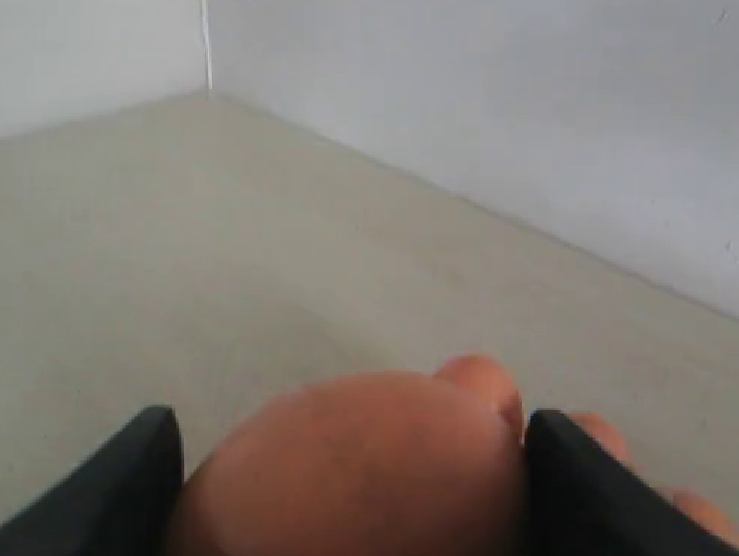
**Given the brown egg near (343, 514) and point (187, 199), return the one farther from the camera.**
point (187, 199)

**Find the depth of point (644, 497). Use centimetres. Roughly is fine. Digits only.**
9

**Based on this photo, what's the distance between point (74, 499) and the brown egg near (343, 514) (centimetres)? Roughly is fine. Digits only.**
3

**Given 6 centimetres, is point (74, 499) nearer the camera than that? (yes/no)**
no

